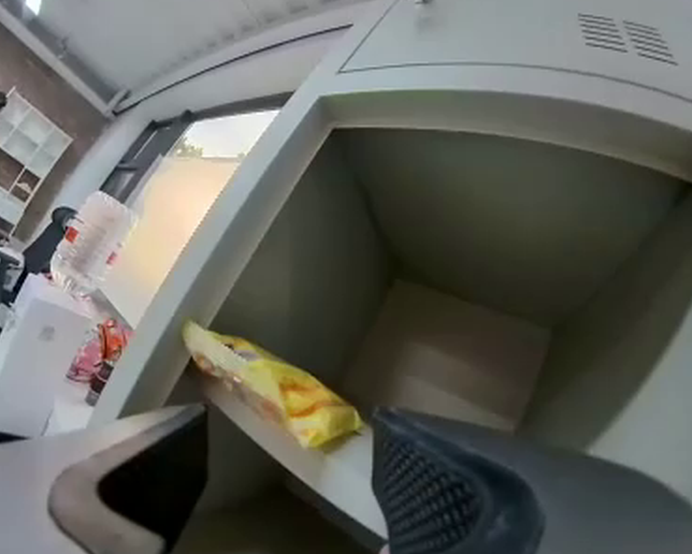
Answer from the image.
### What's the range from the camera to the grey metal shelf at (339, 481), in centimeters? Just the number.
13.0

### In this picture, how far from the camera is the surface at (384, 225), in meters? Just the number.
0.349

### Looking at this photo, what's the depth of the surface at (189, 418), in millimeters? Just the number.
74

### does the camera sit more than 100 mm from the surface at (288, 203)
Yes.

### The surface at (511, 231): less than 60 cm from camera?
Yes.

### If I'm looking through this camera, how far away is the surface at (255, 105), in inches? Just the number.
72.8

